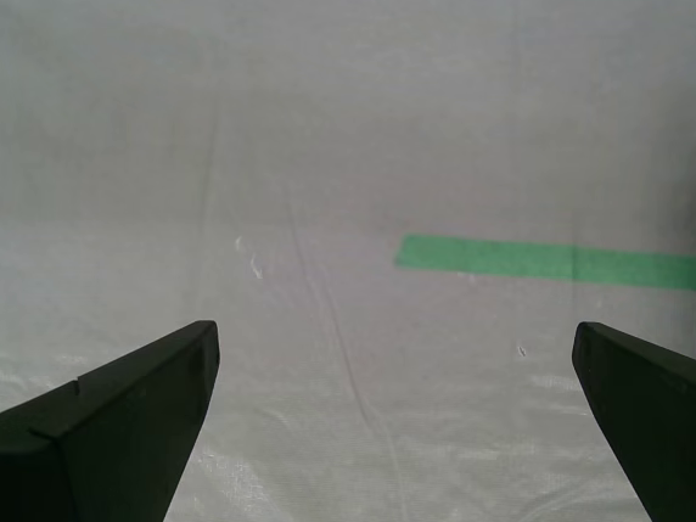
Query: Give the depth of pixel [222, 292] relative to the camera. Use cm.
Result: 26.2
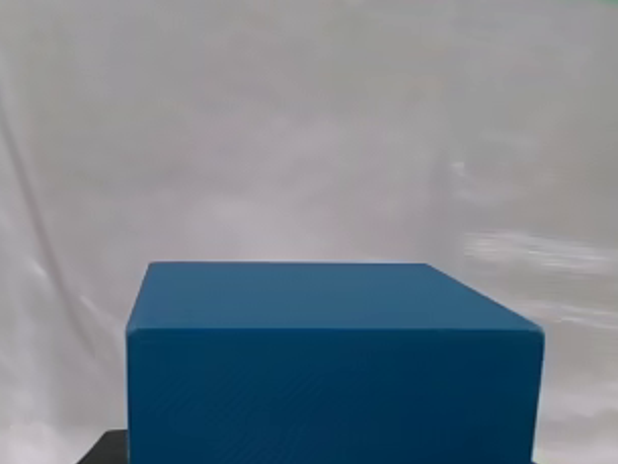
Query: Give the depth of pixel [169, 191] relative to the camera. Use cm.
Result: 17.0
